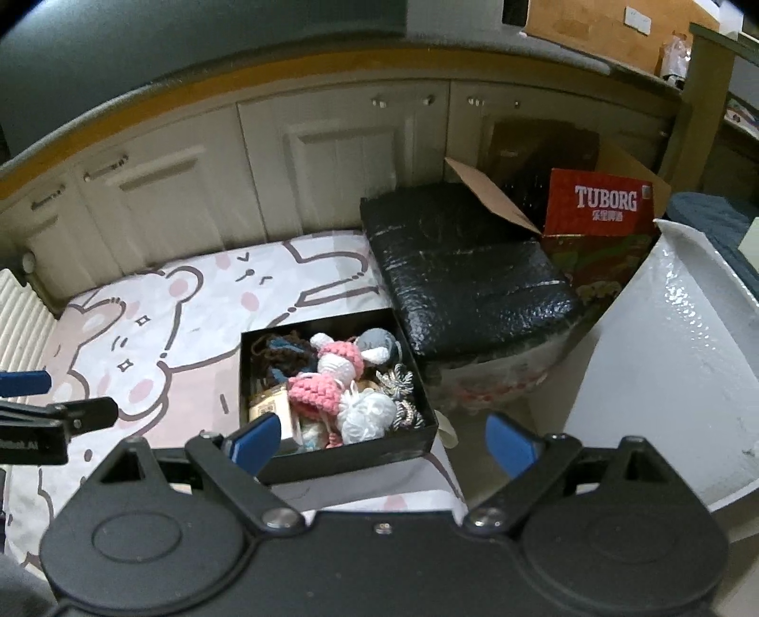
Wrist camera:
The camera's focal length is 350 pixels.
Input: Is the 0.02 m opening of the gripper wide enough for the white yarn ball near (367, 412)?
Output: no
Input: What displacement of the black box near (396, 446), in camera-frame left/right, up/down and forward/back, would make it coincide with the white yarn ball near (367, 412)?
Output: left by 0.03 m; up by 0.03 m; forward by 0.00 m
